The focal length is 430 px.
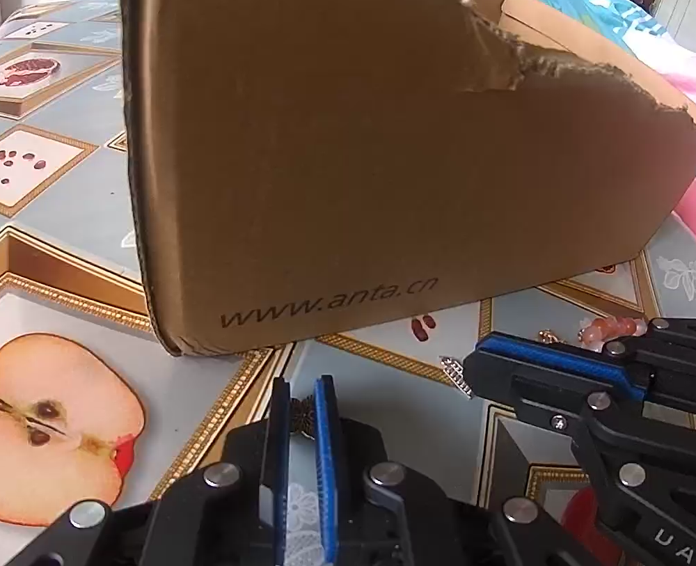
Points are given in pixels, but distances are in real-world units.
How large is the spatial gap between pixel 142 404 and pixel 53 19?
489 millimetres

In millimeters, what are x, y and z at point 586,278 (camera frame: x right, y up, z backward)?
(139, 3, -222)

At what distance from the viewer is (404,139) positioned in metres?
0.092

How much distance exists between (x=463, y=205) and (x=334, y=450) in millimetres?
77

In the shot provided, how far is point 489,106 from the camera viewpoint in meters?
0.093

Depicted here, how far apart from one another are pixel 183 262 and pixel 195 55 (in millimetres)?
50

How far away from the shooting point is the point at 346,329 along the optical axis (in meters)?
0.153

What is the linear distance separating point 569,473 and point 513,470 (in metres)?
0.028

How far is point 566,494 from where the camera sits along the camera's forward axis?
131mm

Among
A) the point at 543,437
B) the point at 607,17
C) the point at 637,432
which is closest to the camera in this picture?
the point at 637,432

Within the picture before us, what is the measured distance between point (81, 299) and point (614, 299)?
0.880 feet

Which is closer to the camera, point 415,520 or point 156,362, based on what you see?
point 415,520

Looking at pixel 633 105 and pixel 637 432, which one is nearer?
pixel 637 432

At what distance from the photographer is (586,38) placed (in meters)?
0.245

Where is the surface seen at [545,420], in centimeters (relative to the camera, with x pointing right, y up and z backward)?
(6.2, -4.2, -11.9)

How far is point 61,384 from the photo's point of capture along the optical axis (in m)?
0.110

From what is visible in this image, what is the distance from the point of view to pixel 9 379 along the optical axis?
10.3cm

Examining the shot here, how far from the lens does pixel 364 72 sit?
0.074 m

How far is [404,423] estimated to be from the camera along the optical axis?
0.449 feet

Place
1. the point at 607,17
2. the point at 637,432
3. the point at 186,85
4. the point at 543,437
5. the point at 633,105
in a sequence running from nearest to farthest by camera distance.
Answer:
the point at 186,85, the point at 637,432, the point at 633,105, the point at 543,437, the point at 607,17

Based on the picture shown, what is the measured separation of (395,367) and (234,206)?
3.47 inches

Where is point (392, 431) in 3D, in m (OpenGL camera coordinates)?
(0.015, -0.048, -0.134)

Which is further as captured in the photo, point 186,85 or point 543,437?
point 543,437
